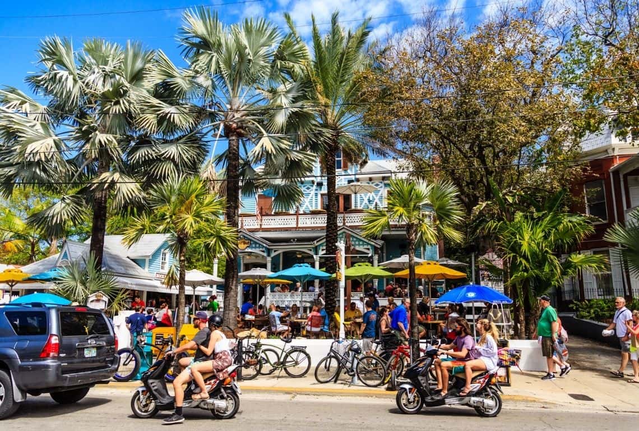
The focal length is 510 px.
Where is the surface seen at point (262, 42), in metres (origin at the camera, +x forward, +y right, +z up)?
(17.31, -1.92, 5.83)

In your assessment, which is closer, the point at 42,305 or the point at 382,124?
the point at 42,305

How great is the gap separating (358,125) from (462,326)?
12.1 m

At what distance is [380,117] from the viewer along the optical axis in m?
19.6

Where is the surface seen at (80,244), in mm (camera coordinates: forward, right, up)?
(24797, -11539, -1393)

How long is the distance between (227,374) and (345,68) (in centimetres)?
1396

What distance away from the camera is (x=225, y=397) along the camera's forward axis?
26.0 feet

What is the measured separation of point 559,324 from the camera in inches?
482

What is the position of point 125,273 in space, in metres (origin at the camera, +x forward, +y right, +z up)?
(24.27, -9.15, -2.74)

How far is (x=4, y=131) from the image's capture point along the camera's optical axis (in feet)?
59.2

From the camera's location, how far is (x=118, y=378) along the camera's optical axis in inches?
458

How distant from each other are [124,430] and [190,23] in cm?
1390

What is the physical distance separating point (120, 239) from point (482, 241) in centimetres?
2277

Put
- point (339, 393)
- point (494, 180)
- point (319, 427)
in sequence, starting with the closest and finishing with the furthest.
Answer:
1. point (319, 427)
2. point (339, 393)
3. point (494, 180)

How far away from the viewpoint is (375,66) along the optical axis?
20812mm

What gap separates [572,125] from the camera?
17359 mm

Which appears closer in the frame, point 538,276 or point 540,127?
point 538,276

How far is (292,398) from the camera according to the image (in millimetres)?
10031

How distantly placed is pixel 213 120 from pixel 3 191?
8.10 metres

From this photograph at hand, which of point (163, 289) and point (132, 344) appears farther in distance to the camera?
point (163, 289)

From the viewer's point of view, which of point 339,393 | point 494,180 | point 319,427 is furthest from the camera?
point 494,180

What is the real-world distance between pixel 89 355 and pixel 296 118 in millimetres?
11117

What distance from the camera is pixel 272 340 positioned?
45.0 feet
